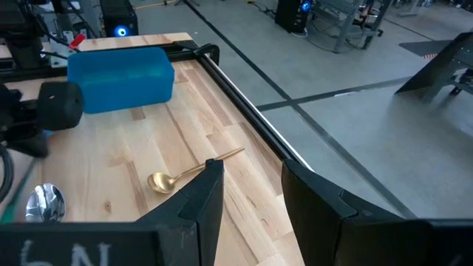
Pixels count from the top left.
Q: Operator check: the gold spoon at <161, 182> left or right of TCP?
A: left
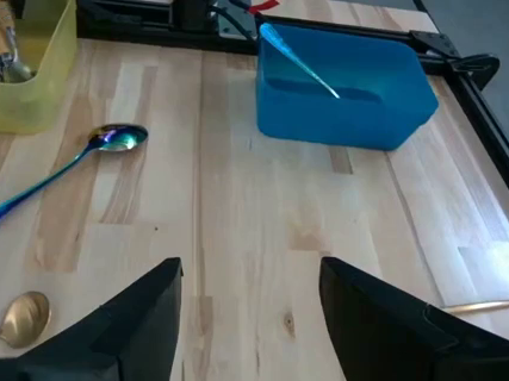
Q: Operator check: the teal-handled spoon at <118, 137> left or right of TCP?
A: left
